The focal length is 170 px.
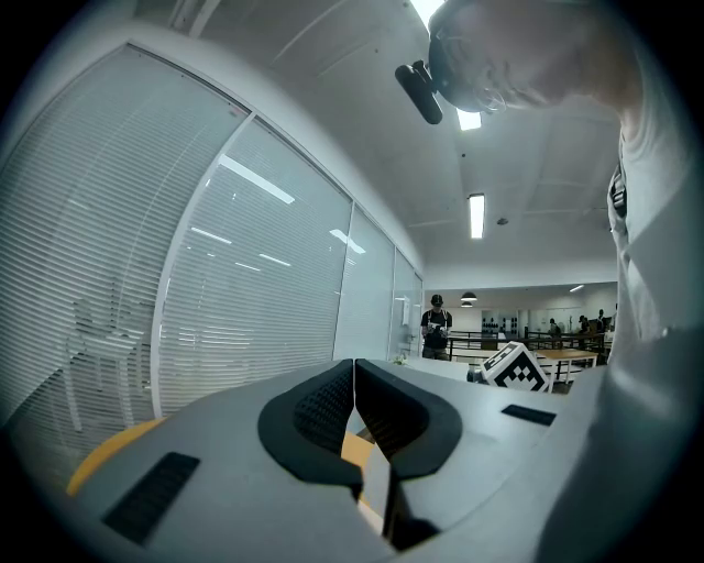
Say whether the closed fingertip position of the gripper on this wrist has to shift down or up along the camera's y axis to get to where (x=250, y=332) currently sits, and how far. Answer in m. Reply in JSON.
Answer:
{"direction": "down", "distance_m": 0.232}

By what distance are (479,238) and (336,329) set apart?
2996 mm

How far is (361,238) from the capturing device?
1739mm

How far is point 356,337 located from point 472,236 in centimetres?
276.4

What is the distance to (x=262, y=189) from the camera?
86.1 centimetres

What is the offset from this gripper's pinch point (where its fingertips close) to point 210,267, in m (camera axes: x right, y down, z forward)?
(-0.688, -0.114, 0.540)

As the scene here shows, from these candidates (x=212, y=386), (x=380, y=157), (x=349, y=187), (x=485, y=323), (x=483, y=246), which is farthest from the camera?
(x=485, y=323)

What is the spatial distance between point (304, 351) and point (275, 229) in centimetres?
84.2

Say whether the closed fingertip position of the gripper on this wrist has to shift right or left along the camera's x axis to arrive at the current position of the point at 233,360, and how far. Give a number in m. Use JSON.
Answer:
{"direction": "left", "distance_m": 0.628}

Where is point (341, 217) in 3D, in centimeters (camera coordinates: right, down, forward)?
(-10.7, -59.0, 148.4)

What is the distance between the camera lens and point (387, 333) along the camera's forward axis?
221.8 centimetres

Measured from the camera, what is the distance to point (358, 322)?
1.649m

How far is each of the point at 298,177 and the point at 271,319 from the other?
100.9 cm

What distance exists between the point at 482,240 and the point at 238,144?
475.4cm

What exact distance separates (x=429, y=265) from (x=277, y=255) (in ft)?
12.745

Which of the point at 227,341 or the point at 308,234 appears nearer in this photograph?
the point at 227,341

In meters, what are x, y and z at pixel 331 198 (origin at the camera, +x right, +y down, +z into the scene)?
(-0.189, -0.726, 1.372)

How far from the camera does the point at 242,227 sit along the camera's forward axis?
780 mm

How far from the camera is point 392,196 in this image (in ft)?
8.355

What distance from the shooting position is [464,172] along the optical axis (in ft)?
6.879

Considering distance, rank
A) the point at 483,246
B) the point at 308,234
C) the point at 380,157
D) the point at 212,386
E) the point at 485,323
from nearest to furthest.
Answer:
1. the point at 212,386
2. the point at 308,234
3. the point at 380,157
4. the point at 483,246
5. the point at 485,323

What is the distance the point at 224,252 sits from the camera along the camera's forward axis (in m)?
0.707

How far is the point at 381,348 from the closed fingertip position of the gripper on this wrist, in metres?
2.134

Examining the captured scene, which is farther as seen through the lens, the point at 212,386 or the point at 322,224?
the point at 322,224

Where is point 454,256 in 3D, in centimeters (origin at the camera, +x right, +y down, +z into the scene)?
(253.6, -59.3, 374.3)

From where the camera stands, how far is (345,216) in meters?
1.535
